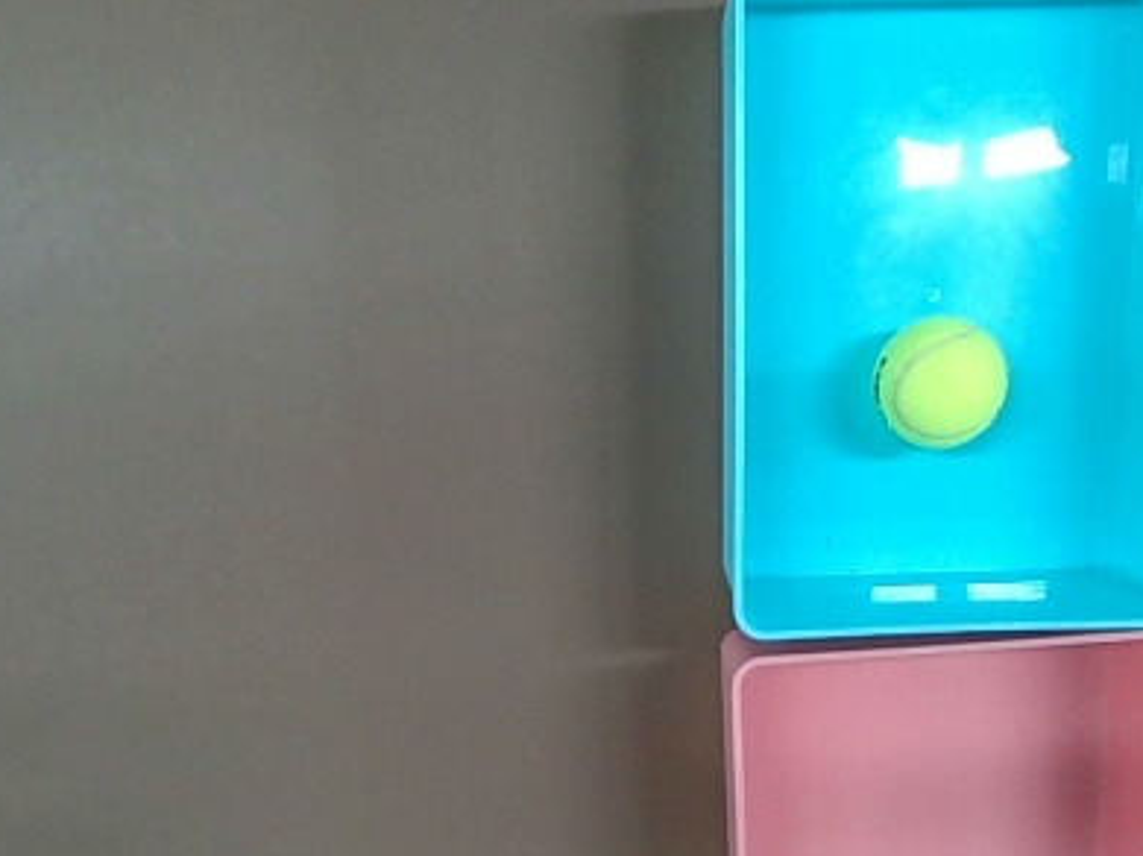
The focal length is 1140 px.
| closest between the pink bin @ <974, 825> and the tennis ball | The tennis ball. |
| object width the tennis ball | 6.4 centimetres. |
